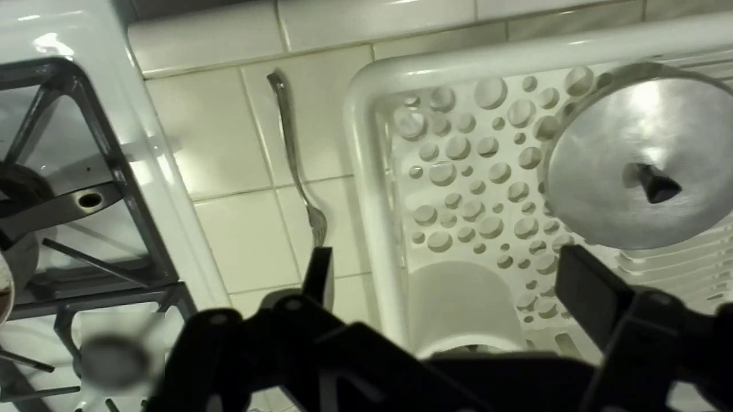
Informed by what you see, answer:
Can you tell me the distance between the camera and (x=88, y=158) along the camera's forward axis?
0.416 m

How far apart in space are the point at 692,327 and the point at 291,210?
342 mm

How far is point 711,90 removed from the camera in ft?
1.021

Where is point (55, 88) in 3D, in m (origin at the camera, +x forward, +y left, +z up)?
(0.342, 0.254, 0.097)

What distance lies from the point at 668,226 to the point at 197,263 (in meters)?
0.445

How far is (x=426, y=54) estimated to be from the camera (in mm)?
247

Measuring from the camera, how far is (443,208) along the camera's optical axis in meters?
0.401

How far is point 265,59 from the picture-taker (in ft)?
1.146

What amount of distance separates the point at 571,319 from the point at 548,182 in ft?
0.616

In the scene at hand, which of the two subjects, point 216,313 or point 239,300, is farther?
point 239,300

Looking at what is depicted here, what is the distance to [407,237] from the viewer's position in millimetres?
415

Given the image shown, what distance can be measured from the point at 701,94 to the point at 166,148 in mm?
437

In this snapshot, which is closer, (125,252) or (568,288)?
(568,288)

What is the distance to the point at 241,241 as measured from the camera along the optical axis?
42.5 cm

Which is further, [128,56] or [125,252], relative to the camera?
[125,252]

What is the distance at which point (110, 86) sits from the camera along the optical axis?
35.6 cm

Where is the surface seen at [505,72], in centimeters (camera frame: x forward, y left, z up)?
(24.8, -8.1, 8.0)
